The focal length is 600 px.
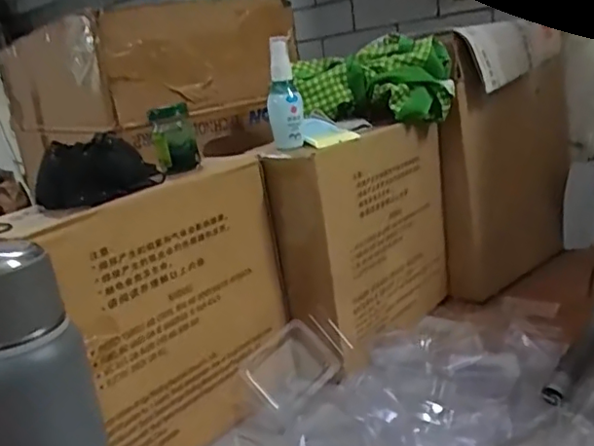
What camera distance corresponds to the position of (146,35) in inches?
31.21

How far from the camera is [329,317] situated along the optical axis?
67.8 centimetres

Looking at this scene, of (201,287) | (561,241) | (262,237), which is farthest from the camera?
(561,241)

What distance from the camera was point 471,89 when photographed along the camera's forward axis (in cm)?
81.5

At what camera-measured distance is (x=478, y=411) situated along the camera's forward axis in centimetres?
55.0

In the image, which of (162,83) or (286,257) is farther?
(162,83)

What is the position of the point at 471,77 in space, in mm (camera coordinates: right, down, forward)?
(238, -198, 810)

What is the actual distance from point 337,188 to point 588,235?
59.1 centimetres

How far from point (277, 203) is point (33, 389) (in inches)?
13.69

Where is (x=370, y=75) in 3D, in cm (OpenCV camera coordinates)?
(9.3, -18.7, 75.4)

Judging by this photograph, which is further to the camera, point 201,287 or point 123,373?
point 201,287

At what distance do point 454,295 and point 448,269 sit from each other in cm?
4.3

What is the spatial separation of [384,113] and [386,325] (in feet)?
0.899

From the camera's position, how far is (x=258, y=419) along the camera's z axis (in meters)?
0.652

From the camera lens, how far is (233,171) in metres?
0.632

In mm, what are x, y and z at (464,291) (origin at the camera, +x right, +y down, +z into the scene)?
(245, 101, 875)

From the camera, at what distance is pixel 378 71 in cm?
75.4

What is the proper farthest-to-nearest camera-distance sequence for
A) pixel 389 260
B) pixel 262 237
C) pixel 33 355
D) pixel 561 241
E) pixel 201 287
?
1. pixel 561 241
2. pixel 389 260
3. pixel 262 237
4. pixel 201 287
5. pixel 33 355

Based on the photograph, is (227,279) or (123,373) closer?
(123,373)

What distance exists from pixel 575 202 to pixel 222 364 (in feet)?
2.299

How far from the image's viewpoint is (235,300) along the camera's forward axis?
641 mm

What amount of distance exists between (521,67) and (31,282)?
0.750 meters

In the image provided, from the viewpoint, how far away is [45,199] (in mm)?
555
